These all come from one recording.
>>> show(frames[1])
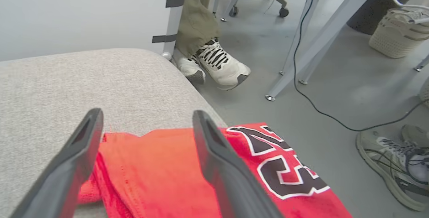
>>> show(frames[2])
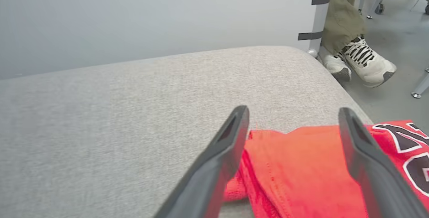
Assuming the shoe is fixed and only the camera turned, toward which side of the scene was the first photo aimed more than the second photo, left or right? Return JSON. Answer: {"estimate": "right"}
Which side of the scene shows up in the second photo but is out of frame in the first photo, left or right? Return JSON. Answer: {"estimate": "left"}
